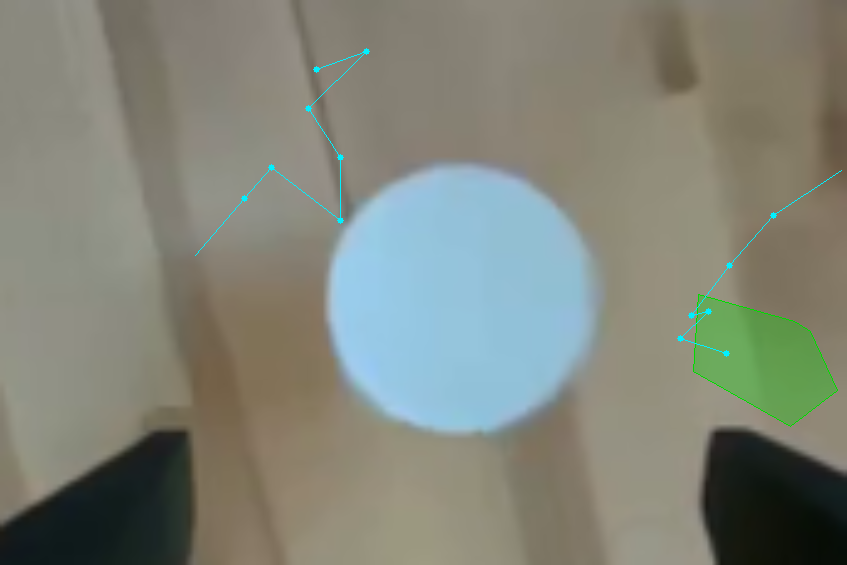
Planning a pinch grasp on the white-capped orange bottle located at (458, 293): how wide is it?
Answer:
4.6 centimeters
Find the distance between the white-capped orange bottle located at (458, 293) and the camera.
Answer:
16.8 centimeters
